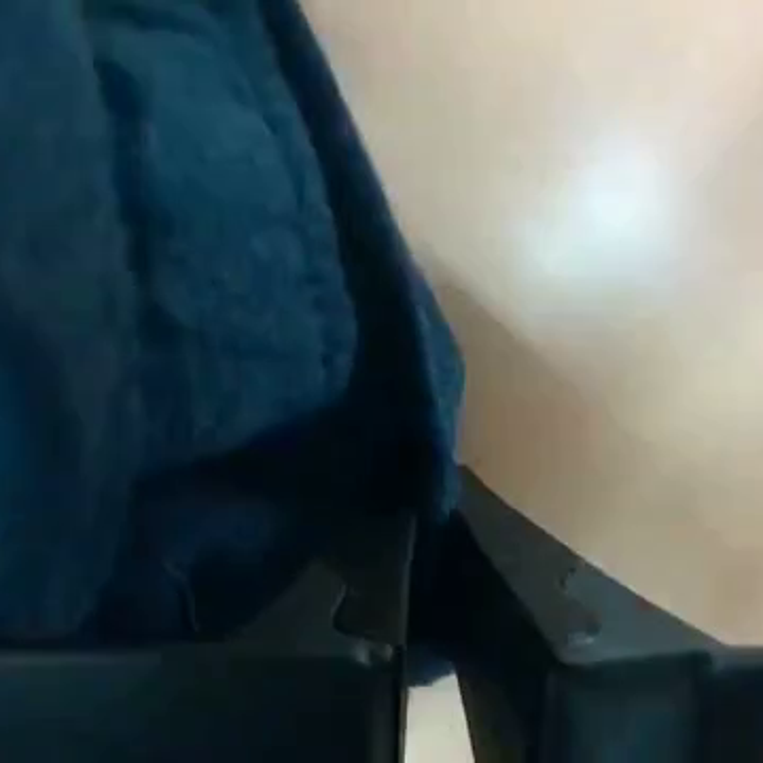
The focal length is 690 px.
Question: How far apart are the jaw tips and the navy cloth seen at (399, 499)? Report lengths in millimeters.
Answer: 16 millimeters

